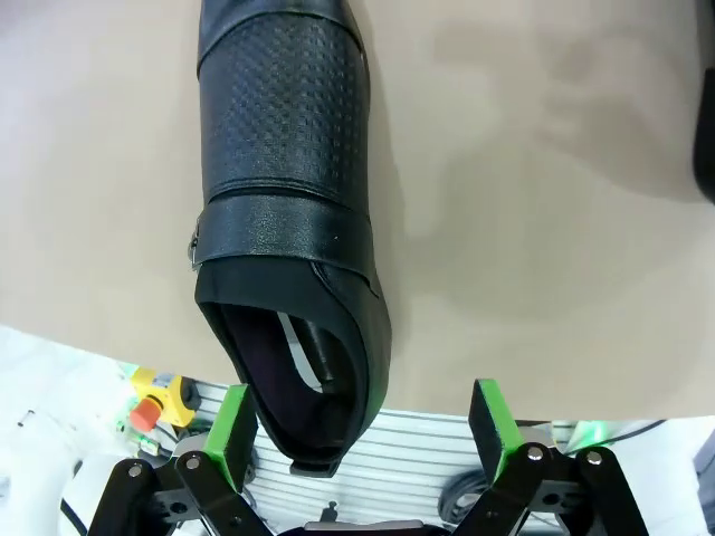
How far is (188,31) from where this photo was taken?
18.6cm

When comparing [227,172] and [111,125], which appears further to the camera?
[111,125]

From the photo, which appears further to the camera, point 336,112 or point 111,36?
point 111,36

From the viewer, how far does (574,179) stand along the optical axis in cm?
18.5

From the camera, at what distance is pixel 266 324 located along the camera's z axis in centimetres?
20.1

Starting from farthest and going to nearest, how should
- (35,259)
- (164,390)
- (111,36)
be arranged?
(164,390)
(35,259)
(111,36)

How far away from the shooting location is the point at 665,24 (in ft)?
0.432

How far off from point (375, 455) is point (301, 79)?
0.505 metres

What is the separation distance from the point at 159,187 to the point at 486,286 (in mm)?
213

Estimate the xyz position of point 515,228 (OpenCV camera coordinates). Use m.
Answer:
(0.084, -0.026, 0.205)

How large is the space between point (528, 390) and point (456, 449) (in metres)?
0.281

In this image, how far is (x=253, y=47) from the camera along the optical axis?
146 mm

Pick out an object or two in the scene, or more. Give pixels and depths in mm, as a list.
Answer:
- tan tabletop (536, 166): 188 mm
- buckled shoe (285, 178): 142 mm

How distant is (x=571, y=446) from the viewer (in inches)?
16.94

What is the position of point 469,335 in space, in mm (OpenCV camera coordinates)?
(69, 37, 243)

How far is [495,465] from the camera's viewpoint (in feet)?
0.342

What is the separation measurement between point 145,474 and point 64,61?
0.285 metres

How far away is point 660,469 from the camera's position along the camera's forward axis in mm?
333
